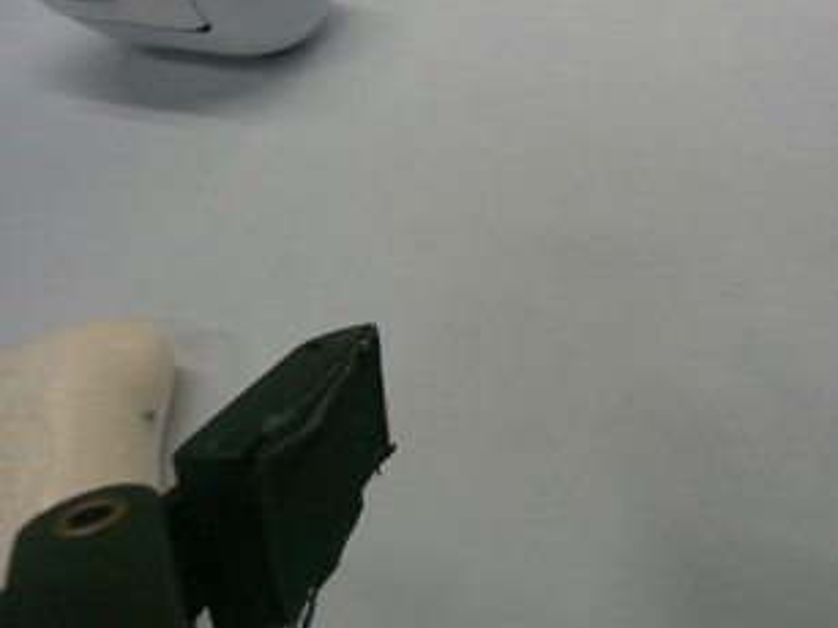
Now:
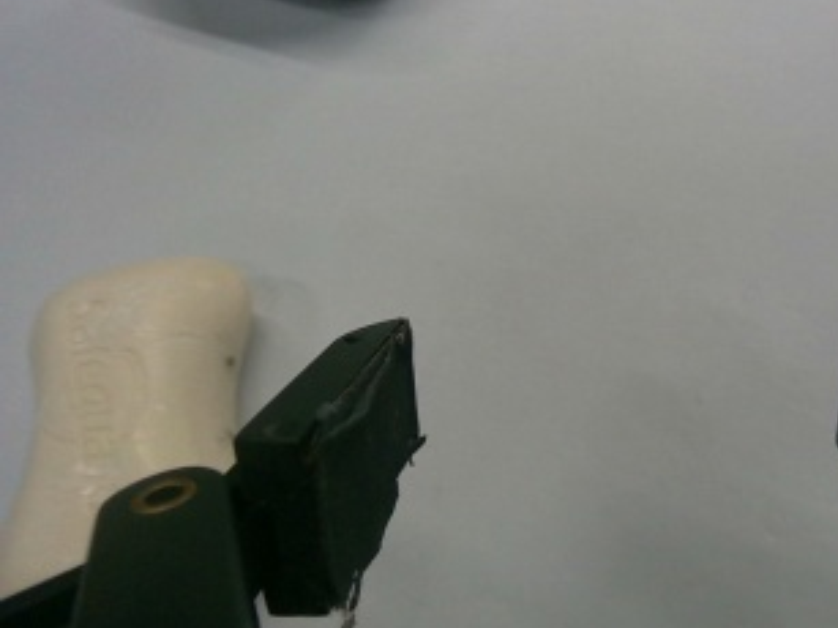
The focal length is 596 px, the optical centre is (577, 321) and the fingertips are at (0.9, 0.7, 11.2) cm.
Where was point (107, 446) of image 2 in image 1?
[10, 513]
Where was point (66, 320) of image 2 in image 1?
out of view
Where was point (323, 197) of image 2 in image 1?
[252, 246]
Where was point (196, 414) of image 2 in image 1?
[108, 473]
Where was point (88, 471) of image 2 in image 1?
out of view
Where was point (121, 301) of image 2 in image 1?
[29, 369]
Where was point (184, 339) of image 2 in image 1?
[96, 399]
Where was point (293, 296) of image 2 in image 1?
[222, 345]
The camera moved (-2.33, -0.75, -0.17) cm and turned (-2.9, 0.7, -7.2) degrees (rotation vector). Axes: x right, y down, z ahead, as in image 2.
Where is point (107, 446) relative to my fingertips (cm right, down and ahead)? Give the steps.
In image 1: (10, 513)
Lens distortion: small
Corrected for the turn = (10, 513) rotated by (2.9, -0.7, 7.2) degrees = (-15, 410)
Parallax in x = -15 - 107 = -122 px
Pixels from centre = -15 - 577 = -592 px
Depth = (focal length × move right - pixels from centre × move ahead) / parallax = (596 × (-2.33) - (-592) × (-0.17)) / (-122) = (-1388.68 - 100.64) / (-122) = -1489.32 / (-122) = 12.2 cm
Right of the camera = (x - centre x) × depth / focal length = (107 - 577) × 12.2 / 596 = -9.6 cm
Down from the camera = (y - centre y) × depth / focal length = (446 - 321) × 12.2 / 596 = 2.6 cm
From the fingertips = (right, down, depth) - fingertips = (-9.6, 2.6, 12.2) - (0.9, 0.7, 11.2) = (-10.5, 1.9, 1.0) cm
Between the fingers? no
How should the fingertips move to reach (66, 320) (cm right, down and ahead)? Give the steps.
In image 1: out of view, so can't triangulate
Depth by eye ≈ 13.8 cm
Right of the camera ≈ -12.0 cm
Down from the camera ≈ 0.0 cm
From the fingertips = (right, down, depth) - fingertips = (-12.0, 0.0, 13.8) - (0.9, 0.7, 11.2) = (-12.9, -0.7, 2.6) cm
Between the fingers? no
